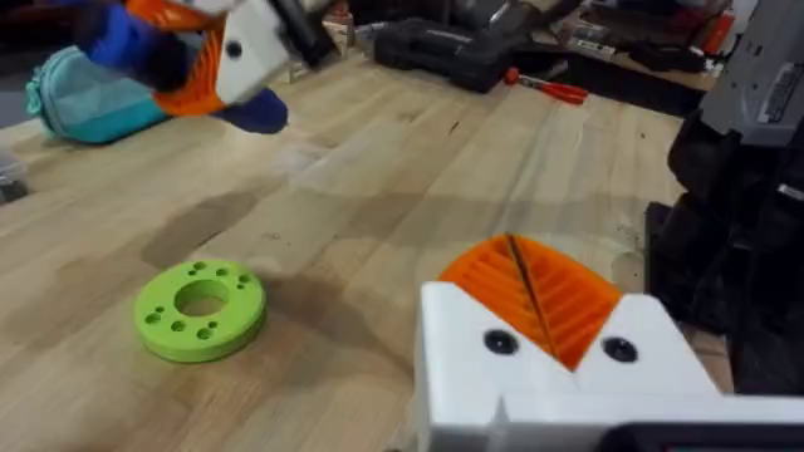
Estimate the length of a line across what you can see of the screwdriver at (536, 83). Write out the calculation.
Physical size ≈ 15.7 cm
Endpoints: (505, 74), (586, 98)
Size in pixels = √((586 − 505)² + (98 − 74)²) = 84 px
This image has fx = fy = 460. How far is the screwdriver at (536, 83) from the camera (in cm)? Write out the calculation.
Distance = focal length × physical size / size in pixels = 460 × 15.7 / 84 = 86.0 cm
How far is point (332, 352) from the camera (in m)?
0.340
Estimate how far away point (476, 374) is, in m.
0.104
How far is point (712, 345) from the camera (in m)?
0.392
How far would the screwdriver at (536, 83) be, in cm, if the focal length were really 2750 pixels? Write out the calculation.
Distance = focal length × physical size / size in pixels = 2750 × 15.7 / 84 = 514.0 cm
